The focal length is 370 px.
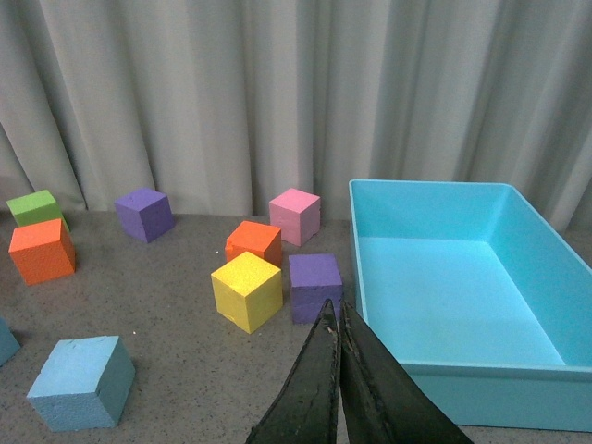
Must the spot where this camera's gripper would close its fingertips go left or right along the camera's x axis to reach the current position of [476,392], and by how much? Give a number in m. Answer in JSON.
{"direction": "right", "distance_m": 0.139}

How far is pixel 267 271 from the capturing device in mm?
432

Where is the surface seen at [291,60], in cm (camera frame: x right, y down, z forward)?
(-0.7, -23.7, 52.4)

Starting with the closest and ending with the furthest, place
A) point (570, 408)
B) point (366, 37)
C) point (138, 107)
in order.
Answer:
point (570, 408)
point (366, 37)
point (138, 107)

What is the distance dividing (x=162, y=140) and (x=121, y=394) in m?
0.412

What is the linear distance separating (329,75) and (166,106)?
0.265 metres

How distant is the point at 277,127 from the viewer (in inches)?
23.36

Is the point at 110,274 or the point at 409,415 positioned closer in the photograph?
the point at 409,415

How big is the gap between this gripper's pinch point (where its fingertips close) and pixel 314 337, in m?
0.019

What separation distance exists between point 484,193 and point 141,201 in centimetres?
53.6

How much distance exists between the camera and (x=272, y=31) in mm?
520

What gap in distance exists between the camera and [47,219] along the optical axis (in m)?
0.593

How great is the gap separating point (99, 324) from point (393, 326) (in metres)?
0.360

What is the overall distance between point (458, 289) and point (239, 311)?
0.297 m

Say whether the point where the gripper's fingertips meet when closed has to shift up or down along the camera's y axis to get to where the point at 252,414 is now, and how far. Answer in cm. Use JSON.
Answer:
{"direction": "down", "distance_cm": 15.7}

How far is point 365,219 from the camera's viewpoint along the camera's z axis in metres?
0.600

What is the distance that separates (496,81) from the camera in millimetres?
582

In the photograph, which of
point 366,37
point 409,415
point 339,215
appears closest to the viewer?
point 409,415

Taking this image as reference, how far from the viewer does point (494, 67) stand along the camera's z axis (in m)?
0.562

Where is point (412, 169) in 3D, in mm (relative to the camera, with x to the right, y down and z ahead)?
(208, -102, 662)

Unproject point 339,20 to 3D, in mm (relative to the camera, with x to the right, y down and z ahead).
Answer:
(62, -302, 536)

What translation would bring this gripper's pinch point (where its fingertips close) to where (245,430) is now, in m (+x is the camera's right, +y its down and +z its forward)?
(-0.055, 0.166, 0.237)

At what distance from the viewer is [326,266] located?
0.445 m

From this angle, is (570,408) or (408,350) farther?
(408,350)

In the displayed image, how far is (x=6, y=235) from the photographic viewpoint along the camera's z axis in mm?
622

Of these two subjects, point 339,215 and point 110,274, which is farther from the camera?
point 339,215

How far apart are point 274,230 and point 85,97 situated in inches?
13.55
